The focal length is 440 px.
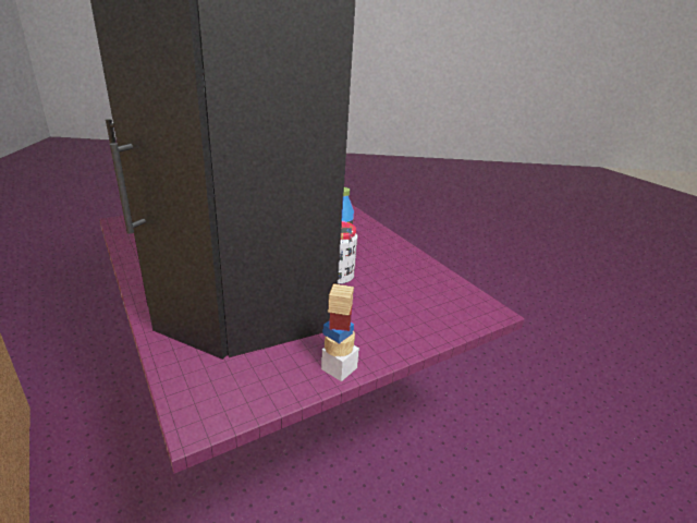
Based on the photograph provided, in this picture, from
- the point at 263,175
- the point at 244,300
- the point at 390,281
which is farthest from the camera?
the point at 390,281

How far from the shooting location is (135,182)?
0.730m

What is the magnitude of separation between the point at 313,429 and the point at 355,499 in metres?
0.276

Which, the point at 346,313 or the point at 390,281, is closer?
the point at 346,313

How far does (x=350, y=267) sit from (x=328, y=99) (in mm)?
470

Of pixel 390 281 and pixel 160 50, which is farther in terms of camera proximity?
pixel 390 281

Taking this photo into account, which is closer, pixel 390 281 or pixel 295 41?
pixel 295 41

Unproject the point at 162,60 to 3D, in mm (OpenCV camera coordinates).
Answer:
(-253, -273, 605)

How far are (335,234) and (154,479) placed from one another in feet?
3.257

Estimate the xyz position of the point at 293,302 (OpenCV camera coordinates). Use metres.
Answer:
(-0.105, 0.078, 0.850)

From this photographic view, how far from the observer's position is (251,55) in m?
0.615

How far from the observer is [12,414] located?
4.123ft

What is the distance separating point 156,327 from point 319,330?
323mm

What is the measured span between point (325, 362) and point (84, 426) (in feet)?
3.550

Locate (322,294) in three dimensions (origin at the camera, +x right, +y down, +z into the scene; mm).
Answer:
(-50, 65, 875)

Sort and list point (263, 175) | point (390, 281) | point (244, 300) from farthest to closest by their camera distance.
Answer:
point (390, 281) → point (244, 300) → point (263, 175)

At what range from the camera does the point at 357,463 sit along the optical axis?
1384 mm

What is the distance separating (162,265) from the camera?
2.590 feet

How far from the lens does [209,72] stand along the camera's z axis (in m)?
0.601

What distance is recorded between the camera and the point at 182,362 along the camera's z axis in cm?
82.2

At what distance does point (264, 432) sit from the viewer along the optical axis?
2.362 ft

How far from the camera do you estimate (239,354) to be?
847 mm

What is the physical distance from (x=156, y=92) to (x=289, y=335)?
0.486 meters
